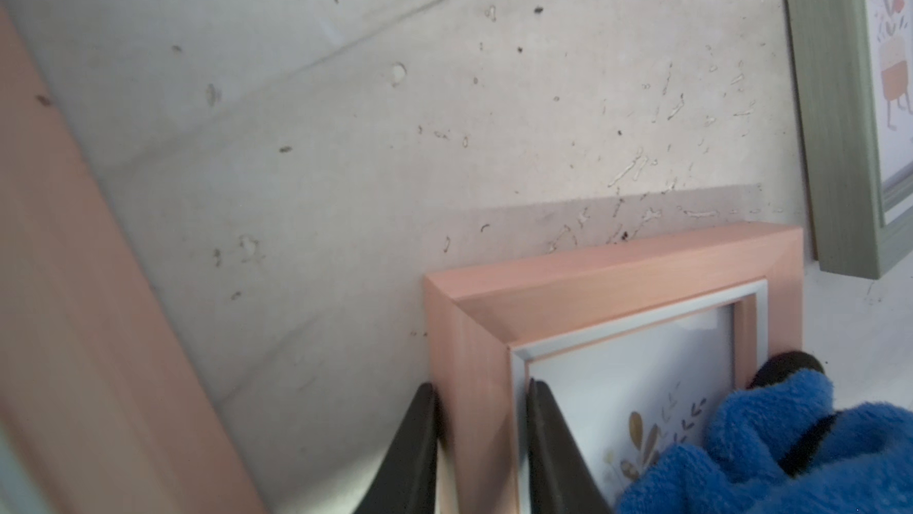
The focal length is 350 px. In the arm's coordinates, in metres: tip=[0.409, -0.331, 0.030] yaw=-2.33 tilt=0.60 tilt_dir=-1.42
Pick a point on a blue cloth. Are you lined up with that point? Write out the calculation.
Blue cloth: at (889, 466)
Going straight down, the gripper lands at: (488, 402)
Error right in the picture ≈ 0.099 m
Error up in the picture ≈ -0.016 m
Picture right, in the arm's axes = (cos(yaw), sin(yaw)) = (cos(-2.33), sin(-2.33)) = (-0.688, -0.725)
Picture up, in the arm's axes = (-sin(yaw), cos(yaw)) = (0.725, -0.688)
Move = error right × picture right + error up × picture up = 0.099 × (-0.688, -0.725) + (-0.016) × (0.725, -0.688) = (-0.080, -0.061) m
Target = tip + move = (0.409, -0.331) + (-0.080, -0.061) = (0.329, -0.392) m
Distance to move = √((-0.080)² + (-0.061)²) = 0.101 m
Lined up (within 0.02 m)? 0.101 ≥ 0.02, so no
